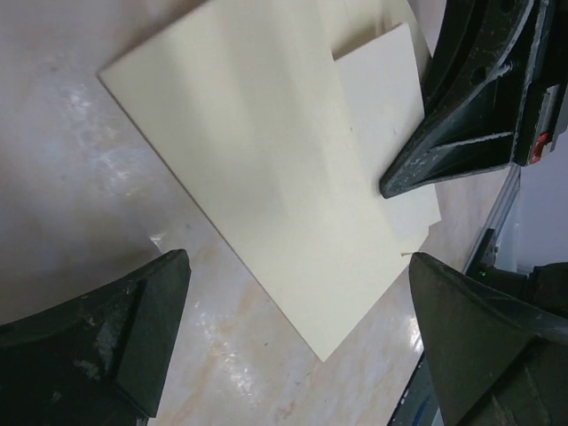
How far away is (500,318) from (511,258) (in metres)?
0.798

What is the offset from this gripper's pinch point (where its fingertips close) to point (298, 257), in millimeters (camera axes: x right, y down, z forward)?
(4, 6, 71)

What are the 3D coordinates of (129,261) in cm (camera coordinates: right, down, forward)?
(-5.8, 1.8, 14.5)

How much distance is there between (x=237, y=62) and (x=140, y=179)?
6.6 cm

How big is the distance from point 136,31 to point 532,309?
14.7 centimetres

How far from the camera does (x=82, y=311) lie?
0.285ft

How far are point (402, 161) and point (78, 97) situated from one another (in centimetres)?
16.4

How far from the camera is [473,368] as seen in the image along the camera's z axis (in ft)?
0.303

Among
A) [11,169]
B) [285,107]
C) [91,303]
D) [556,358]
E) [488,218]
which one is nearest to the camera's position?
[556,358]

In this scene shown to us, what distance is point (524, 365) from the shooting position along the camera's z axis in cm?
7.1

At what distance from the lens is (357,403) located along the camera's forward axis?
12.42 inches

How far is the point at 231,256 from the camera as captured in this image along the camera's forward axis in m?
0.184

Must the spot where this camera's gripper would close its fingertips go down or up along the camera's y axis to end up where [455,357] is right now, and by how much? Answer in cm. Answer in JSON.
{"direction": "down", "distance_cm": 2.0}

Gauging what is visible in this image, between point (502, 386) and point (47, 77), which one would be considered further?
point (47, 77)

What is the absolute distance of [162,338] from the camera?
12.3 cm

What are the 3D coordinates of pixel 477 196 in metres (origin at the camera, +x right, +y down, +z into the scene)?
(0.265, -0.023, 0.516)

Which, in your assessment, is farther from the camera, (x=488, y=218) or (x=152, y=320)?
(x=488, y=218)

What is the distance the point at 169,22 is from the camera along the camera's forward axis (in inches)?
5.65

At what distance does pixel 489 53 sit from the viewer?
184 millimetres

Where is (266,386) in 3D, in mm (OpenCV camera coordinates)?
(-10, 99, 219)

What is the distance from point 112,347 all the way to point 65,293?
0.050 metres

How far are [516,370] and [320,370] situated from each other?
0.205 m

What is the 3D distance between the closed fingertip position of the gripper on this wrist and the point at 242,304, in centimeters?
5.9

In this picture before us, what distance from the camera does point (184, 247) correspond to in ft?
0.533

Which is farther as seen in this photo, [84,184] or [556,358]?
[84,184]

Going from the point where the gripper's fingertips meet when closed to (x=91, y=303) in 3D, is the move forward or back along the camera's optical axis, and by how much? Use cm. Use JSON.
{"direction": "back", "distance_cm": 5.7}

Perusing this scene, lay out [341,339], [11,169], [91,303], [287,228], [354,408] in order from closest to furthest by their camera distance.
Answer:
[91,303], [11,169], [287,228], [341,339], [354,408]
